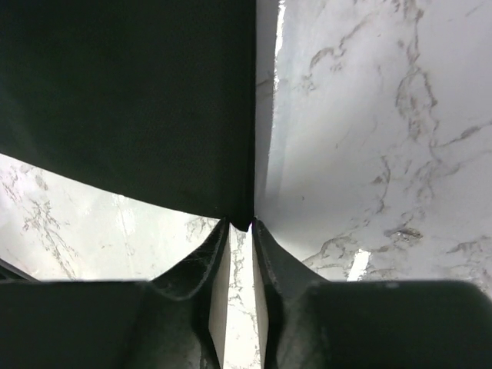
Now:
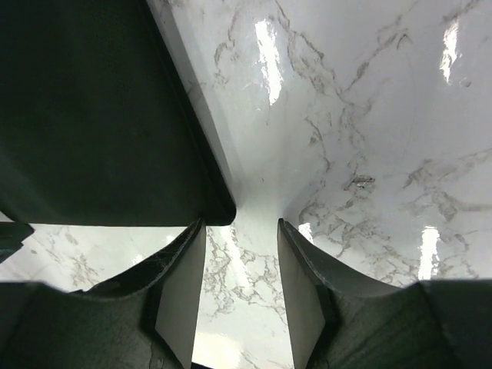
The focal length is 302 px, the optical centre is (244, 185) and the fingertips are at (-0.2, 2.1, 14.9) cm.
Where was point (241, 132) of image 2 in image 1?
[300, 144]
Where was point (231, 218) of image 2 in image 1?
[247, 223]
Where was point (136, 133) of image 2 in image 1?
[180, 110]
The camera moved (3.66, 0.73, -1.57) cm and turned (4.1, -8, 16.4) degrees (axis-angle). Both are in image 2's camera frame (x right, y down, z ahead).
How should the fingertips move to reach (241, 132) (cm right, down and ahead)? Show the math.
In image 1: (300, 144)
Lens distortion: small
Corrected for the turn = (300, 144) rotated by (-4.1, 8, -16.4) degrees = (332, 144)
Shift in x = 332 − 241 = 91 px
Pixels from centre = 332 − 244 = 88 px
Depth = (focal length × move right − pixels from centre × move ahead) ÷ shift = (302 × 3.66 − 88 × (-1.57)) ÷ 91 = (1105.32 − (-138.16)) ÷ 91 = 1243.48 ÷ 91 = 13.7 cm
Right of the camera = (x − centre x) × depth ÷ focal length = (241 − 244) × 13.7 ÷ 302 = -0.1 cm
Down from the camera = (y − centre y) × depth ÷ focal length = (132 − 185) × 13.7 ÷ 302 = -2.4 cm
Offset = (right, down, depth) − fingertips = (-0.1, -2.4, 13.7) − (-0.2, 2.1, 14.9) = (0.1, -4.5, -1.2) cm
Is that point where the fingertips would close? no
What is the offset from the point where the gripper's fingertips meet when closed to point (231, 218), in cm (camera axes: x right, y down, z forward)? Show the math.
In image 1: (247, 223)
Lens distortion: small
Corrected for the turn = (247, 223) rotated by (-4.1, 8, -16.4) degrees = (303, 237)
Shift in x = 303 − 231 = 72 px
Pixels from centre = 303 − 244 = 59 px
Depth = (focal length × move right − pixels from centre × move ahead) ÷ shift = (302 × 3.66 − 59 × (-1.57)) ÷ 72 = (1105.32 − (-92.63)) ÷ 72 = 1197.95 ÷ 72 = 16.6 cm
Right of the camera = (x − centre x) × depth ÷ focal length = (231 − 244) × 16.6 ÷ 302 = -0.7 cm
Down from the camera = (y − centre y) × depth ÷ focal length = (218 − 185) × 16.6 ÷ 302 = 1.8 cm
Offset = (right, down, depth) − fingertips = (-0.7, 1.8, 16.6) − (-0.2, 2.1, 14.9) = (-0.5, -0.3, 1.7) cm
Is that point where the fingertips would close? maybe
